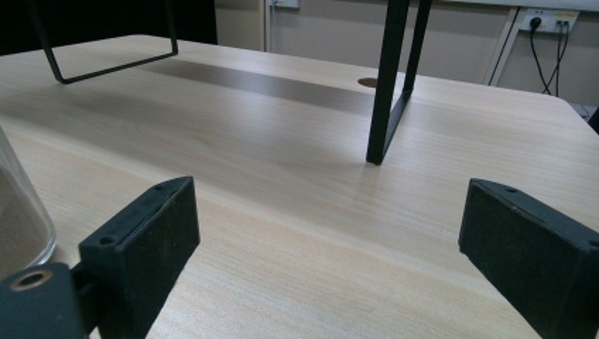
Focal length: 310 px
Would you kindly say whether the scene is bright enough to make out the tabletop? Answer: Yes, it's well enough lit
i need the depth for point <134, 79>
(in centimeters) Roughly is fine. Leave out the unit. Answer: 37
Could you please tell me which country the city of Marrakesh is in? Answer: Morocco
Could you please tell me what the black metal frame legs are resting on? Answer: The pale wooden tabletop
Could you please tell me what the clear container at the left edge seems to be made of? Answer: Glass or clear plastic
